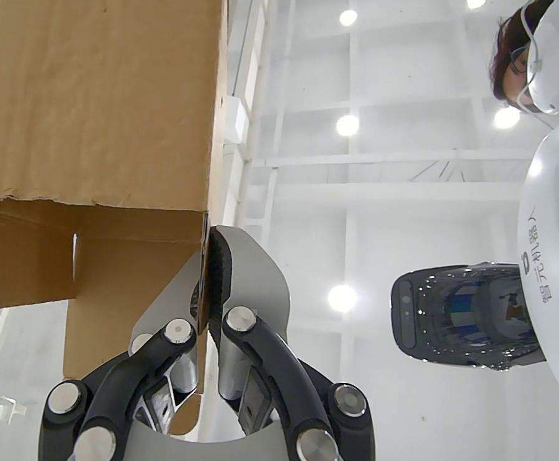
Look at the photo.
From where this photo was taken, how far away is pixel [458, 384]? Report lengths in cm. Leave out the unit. 327.4
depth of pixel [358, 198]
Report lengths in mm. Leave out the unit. 3798
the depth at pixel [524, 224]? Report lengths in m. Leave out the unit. 0.289
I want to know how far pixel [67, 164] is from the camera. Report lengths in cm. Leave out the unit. 8.7
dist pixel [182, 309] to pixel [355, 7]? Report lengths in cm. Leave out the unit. 537.4
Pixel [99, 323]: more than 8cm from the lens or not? yes
